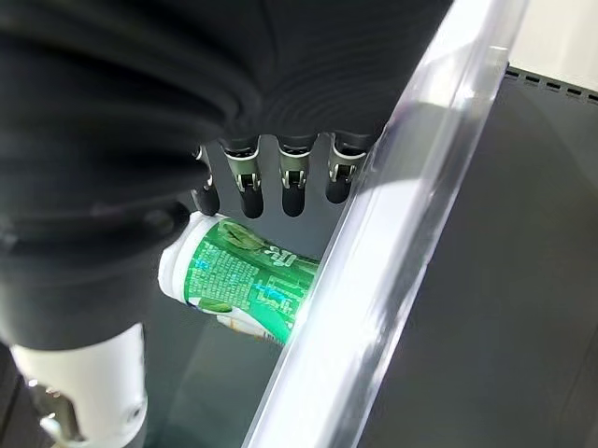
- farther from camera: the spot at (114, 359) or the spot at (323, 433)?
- the spot at (323, 433)
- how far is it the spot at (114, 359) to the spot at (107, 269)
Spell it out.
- twenty-nine millimetres
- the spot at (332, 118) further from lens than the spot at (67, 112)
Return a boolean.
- true
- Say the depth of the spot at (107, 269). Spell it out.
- fifty-six millimetres
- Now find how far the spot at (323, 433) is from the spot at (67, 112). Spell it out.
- one hundred ten millimetres
